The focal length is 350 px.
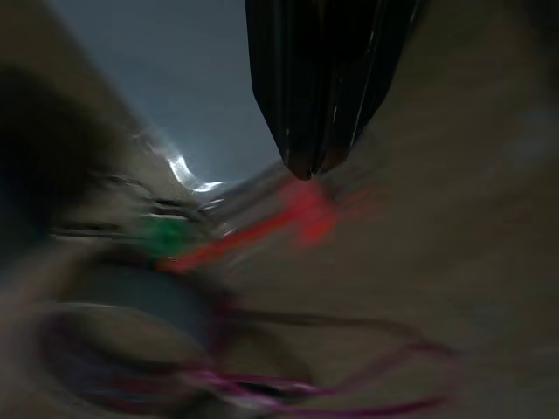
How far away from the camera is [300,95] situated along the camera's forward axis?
6.7 centimetres

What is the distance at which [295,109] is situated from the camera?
0.069 metres

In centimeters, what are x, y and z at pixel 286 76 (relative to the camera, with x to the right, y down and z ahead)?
(0.1, -2.5, 6.4)

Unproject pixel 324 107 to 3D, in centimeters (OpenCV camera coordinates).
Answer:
(0.9, -2.1, 6.9)

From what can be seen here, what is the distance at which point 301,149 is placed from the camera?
0.260ft

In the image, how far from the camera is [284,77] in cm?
6.4

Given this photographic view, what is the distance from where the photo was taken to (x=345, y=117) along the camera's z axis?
0.071 m

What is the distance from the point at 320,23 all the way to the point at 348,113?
0.062 ft

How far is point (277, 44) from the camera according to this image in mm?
60

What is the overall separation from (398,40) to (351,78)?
10 millimetres

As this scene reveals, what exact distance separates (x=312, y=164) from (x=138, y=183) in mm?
97

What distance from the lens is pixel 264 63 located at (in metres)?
0.065

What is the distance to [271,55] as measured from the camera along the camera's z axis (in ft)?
0.204

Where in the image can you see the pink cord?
[287,384]

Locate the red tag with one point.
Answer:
(306,209)
